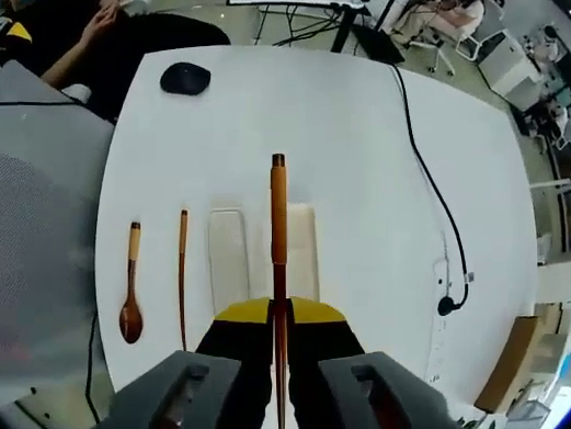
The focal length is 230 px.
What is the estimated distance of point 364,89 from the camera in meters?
0.404

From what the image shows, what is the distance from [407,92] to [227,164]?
428 millimetres

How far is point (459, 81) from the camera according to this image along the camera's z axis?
1600 millimetres

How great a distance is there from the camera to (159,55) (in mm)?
356

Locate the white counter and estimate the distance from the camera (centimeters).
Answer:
(373, 157), 37.3 centimeters

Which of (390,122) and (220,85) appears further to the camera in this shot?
(390,122)

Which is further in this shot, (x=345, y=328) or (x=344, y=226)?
(x=344, y=226)

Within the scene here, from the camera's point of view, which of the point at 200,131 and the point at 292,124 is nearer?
the point at 200,131

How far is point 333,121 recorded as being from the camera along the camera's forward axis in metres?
0.375

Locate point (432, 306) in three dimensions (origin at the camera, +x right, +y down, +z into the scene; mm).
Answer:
(270, 174, 340)

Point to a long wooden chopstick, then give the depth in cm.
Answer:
(278, 256), 12.5 cm

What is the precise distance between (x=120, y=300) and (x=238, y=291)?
7.53 inches

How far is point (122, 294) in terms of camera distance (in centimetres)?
27.3

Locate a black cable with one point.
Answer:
[431, 184]

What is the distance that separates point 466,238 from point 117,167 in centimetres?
67.4

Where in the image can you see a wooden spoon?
(130, 284)

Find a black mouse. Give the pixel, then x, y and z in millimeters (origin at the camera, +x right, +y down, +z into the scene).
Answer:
(185, 78), at (-174, -236, 328)

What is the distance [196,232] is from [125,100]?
0.304 meters

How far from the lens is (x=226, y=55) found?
0.375 meters

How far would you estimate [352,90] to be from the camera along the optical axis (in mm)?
398

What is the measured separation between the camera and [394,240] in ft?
1.148

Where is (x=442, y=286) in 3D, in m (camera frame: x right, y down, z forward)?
(0.295, 0.142, 0.349)
